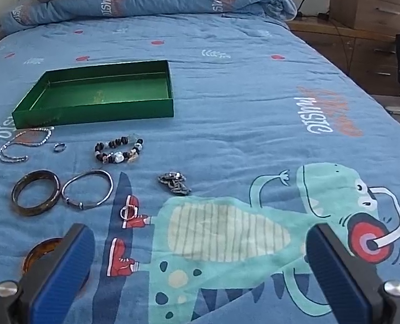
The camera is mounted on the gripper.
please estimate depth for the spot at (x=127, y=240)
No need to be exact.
0.32 m
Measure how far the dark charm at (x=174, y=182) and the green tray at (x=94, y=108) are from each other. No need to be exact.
0.22 m
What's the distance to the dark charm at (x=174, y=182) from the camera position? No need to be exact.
0.38 m
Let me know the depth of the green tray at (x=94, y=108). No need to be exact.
0.49 m
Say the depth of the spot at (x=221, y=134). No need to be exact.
0.48 m
